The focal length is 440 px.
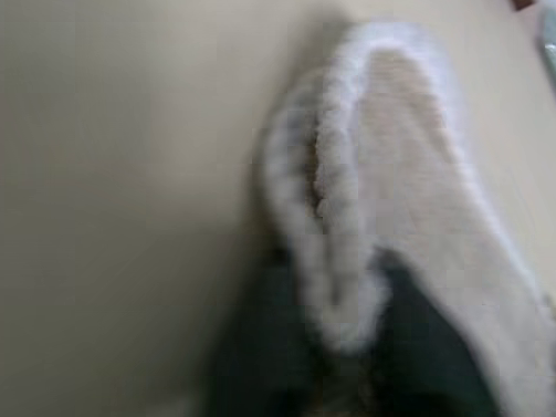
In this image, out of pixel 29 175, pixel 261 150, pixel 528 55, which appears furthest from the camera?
pixel 528 55

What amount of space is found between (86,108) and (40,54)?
11 millimetres

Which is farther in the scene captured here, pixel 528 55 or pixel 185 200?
pixel 528 55

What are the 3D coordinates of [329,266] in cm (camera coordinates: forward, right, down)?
(7.6, 0.9, 1.0)

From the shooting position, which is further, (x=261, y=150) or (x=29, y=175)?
(x=261, y=150)

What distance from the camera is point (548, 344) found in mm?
190

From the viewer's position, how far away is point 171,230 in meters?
0.077

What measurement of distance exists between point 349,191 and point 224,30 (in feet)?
0.149

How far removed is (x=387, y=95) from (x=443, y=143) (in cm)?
3.6

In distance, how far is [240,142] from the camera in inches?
3.53

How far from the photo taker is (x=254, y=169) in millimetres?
89

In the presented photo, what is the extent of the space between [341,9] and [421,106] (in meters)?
0.040

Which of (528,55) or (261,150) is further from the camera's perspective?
(528,55)

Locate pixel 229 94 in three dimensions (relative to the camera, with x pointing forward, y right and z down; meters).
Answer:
(0.092, -0.010, -0.024)

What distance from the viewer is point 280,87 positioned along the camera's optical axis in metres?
0.101

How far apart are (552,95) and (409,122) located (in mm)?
416

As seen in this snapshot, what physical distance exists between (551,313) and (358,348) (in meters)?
0.192

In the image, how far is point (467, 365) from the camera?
0.064 m

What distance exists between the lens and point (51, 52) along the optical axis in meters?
0.071

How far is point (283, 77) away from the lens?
0.338 feet

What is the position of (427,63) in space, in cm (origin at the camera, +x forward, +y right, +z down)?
(14.4, 5.0, -4.8)

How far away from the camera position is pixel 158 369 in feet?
0.231

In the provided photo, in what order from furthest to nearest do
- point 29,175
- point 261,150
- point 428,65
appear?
point 428,65 → point 261,150 → point 29,175
